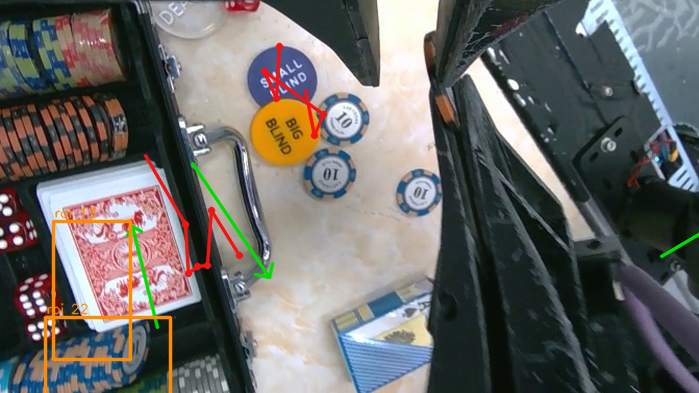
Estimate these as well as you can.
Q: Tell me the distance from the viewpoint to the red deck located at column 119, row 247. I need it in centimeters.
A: about 27.3 centimetres
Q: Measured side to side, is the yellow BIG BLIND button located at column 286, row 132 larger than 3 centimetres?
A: yes
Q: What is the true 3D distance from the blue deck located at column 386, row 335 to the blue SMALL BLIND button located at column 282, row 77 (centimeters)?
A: about 21.8 centimetres
